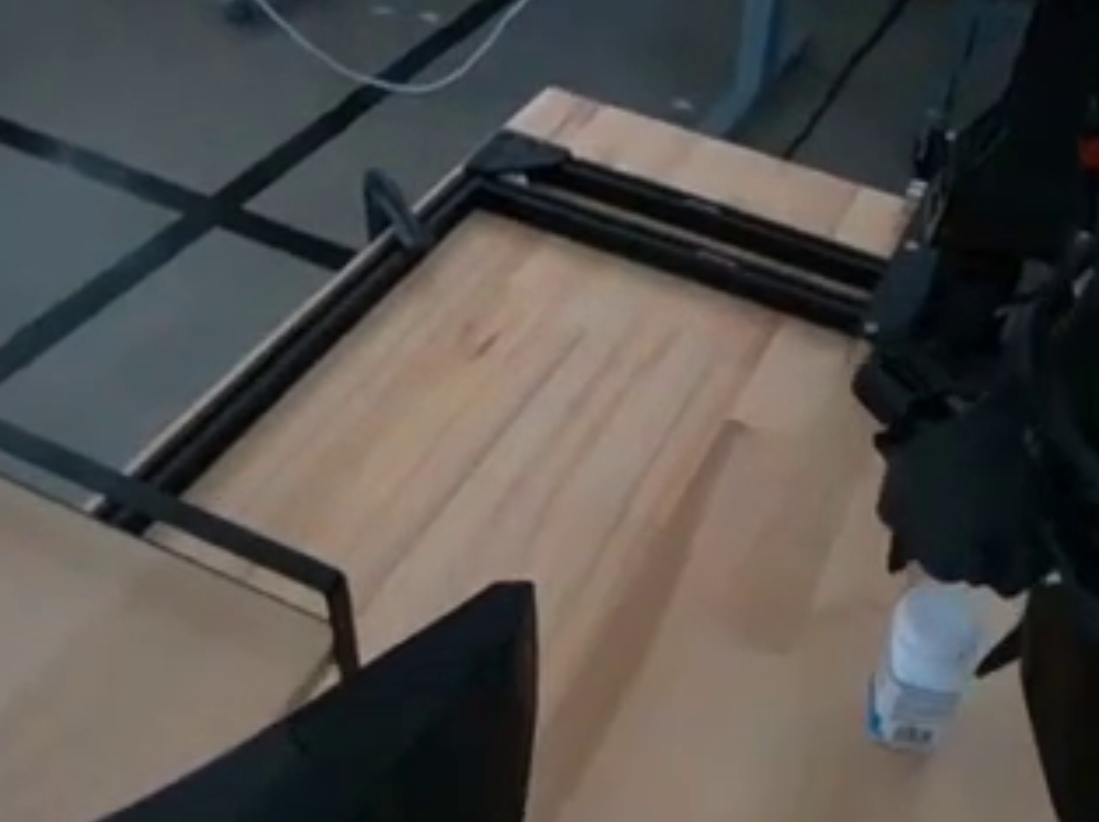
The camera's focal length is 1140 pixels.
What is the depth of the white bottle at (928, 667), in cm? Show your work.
Actual size: about 3.9 cm
Endpoints: (888, 655), (968, 680)
Size in the image = sqrt((968 - 888)^2 + (680 - 655)^2) = 84 px
Depth = focal length * actual size / size in the image = 1140 * 3.9 / 84 = 52.9 cm
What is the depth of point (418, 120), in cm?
244.9
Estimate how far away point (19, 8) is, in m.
2.61
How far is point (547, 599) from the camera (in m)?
0.61
